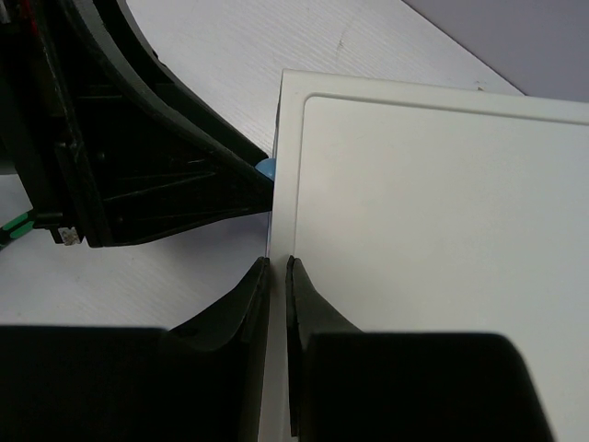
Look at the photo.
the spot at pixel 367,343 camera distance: 3 cm.
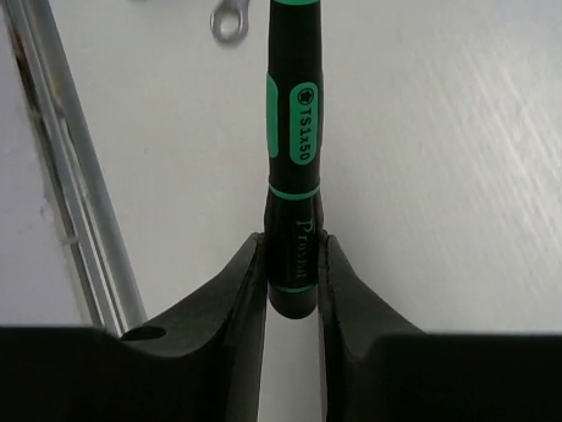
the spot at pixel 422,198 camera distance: 25 cm.
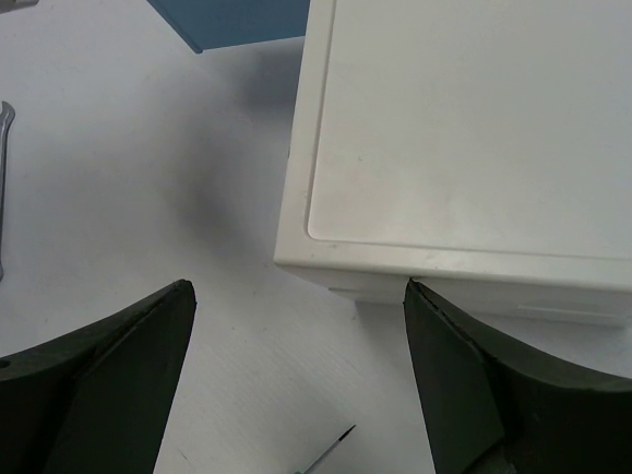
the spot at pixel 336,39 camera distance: 16 cm.
